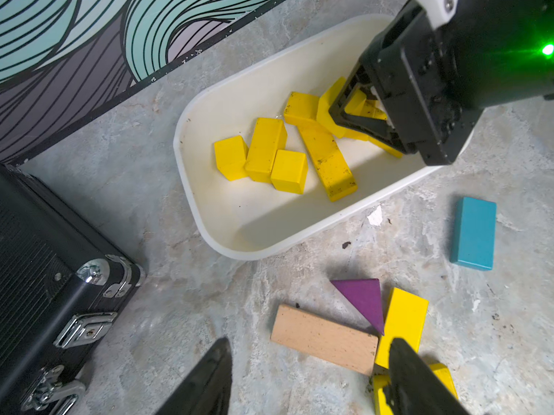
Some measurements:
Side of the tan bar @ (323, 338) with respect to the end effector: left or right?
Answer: Right
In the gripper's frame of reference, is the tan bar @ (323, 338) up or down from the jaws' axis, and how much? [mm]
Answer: Down by 102 mm
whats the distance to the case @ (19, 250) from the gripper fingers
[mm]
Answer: ~277 mm
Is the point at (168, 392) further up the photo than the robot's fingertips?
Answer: No
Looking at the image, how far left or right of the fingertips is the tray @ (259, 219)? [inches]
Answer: Left by 2.0 in
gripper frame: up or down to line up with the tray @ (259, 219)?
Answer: Down
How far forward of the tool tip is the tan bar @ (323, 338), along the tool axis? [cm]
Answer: ~7.9 cm
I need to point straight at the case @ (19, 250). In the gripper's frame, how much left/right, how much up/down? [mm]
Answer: Left by 250 mm and down by 39 mm
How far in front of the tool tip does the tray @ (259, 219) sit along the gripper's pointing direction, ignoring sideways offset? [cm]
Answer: ~16.4 cm
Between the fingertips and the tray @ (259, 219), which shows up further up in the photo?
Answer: The tray @ (259, 219)
